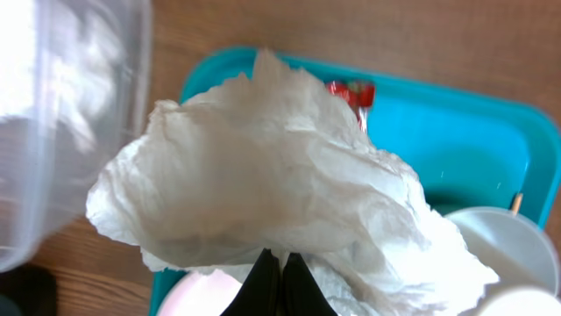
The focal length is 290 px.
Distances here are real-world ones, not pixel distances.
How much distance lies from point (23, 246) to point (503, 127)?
330 mm

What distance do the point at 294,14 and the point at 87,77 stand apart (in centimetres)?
16.0

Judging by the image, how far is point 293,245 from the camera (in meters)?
0.10

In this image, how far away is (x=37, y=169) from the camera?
0.772 ft

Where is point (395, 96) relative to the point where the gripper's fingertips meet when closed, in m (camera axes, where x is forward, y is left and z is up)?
(0.130, -0.092, 0.083)

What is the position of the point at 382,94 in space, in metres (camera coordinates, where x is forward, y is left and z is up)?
(0.226, -0.080, 0.051)

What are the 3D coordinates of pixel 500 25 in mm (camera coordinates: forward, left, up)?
(223, -174, 105)

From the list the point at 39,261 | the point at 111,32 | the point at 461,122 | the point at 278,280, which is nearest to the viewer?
the point at 278,280

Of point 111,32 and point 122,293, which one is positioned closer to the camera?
point 111,32

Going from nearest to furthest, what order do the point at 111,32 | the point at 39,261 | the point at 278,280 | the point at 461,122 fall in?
the point at 278,280, the point at 111,32, the point at 461,122, the point at 39,261

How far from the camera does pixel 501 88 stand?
0.754ft

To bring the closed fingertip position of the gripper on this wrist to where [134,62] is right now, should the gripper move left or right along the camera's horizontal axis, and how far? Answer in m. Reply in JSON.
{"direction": "left", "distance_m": 0.114}

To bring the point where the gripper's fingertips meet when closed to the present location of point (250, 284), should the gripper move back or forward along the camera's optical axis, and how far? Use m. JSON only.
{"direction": "back", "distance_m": 0.029}

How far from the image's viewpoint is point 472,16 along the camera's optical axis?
0.728 ft

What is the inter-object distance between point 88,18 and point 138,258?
0.20m

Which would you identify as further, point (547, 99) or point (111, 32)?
point (547, 99)

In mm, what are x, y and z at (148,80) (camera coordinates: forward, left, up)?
(229, 107, 63)

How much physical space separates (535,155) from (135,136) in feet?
1.07

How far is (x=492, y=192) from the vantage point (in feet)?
0.78

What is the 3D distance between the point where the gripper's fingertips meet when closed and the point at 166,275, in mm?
186

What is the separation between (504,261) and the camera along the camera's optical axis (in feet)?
0.64

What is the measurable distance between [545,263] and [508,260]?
0.086 ft

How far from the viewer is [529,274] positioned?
199mm

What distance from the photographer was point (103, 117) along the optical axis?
219mm

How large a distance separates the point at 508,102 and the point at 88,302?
394 mm

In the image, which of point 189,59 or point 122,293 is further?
point 122,293

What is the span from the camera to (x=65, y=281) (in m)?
0.26
